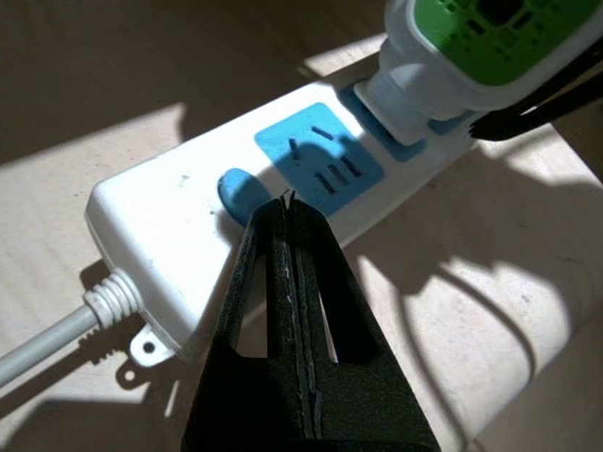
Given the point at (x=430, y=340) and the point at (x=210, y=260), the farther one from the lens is the point at (x=430, y=340).
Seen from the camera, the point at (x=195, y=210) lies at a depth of 124 mm.
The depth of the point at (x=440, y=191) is 267 mm.
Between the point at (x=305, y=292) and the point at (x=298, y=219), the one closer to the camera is the point at (x=305, y=292).
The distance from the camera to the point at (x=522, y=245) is 274 mm.
